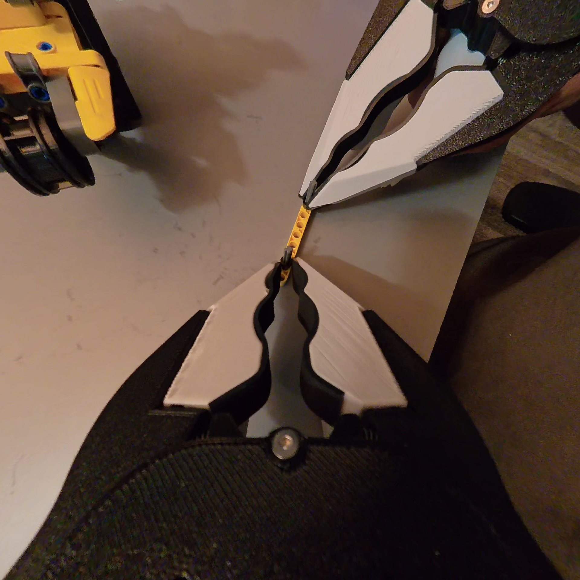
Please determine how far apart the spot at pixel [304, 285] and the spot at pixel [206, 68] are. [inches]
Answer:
8.6 in
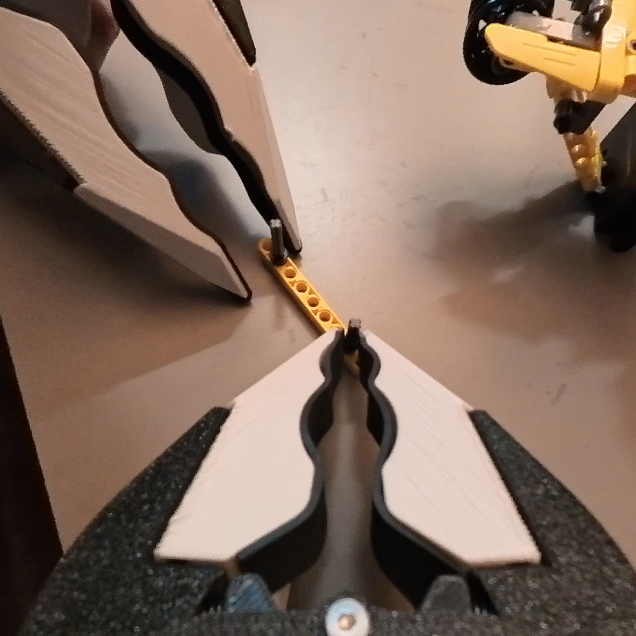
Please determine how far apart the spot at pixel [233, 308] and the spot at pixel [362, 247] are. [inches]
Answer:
2.6 in
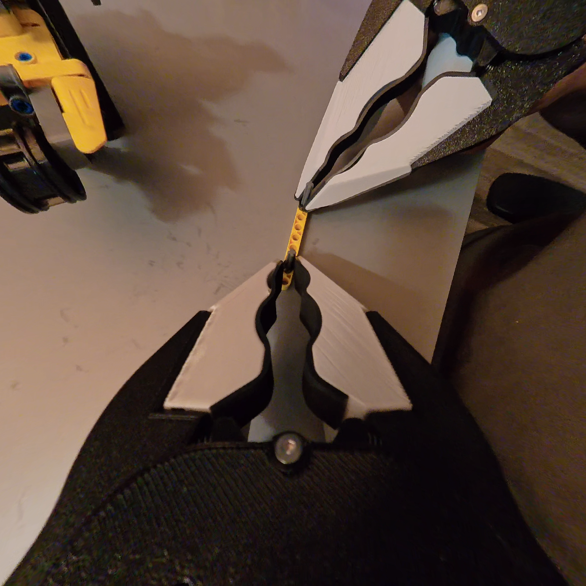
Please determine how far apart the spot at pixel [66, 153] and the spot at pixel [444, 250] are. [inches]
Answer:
8.8 in
